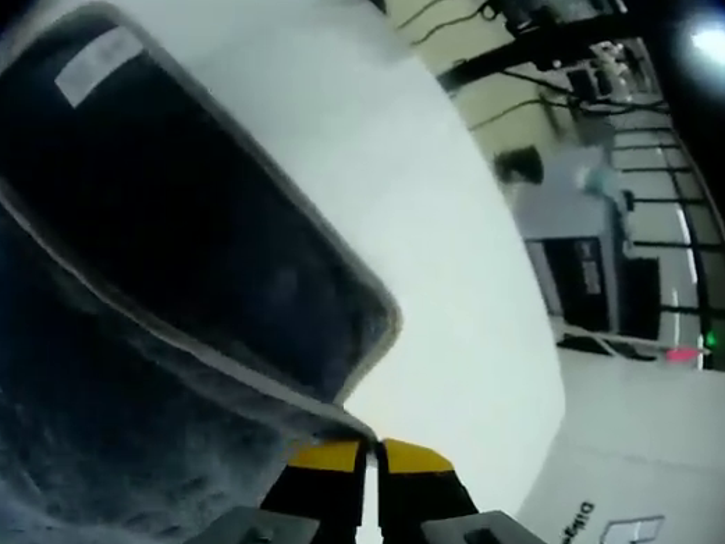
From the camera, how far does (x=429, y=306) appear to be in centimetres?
23.2

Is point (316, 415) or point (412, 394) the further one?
point (412, 394)

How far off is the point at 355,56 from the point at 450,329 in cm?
24.8

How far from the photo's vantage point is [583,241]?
1.413 meters

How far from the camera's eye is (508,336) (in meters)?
0.322

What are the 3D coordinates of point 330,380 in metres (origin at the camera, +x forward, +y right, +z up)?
(0.160, -0.018, -0.062)

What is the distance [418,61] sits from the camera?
0.240 m

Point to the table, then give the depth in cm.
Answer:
[455,292], 25.4 cm

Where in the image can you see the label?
(100, 64)

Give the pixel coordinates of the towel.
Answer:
(107, 320)

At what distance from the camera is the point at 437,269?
0.785 ft

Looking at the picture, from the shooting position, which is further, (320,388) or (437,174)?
(437,174)

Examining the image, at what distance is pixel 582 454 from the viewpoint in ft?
4.505

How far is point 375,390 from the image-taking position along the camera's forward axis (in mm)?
198

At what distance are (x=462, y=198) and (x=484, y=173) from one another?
6.4 cm

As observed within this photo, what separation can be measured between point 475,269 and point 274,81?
0.774ft

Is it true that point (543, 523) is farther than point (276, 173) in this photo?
Yes

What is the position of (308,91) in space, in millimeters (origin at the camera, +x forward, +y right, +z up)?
(171, -36, 124)

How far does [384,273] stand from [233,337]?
0.367ft

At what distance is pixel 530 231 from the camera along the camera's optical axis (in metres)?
1.678
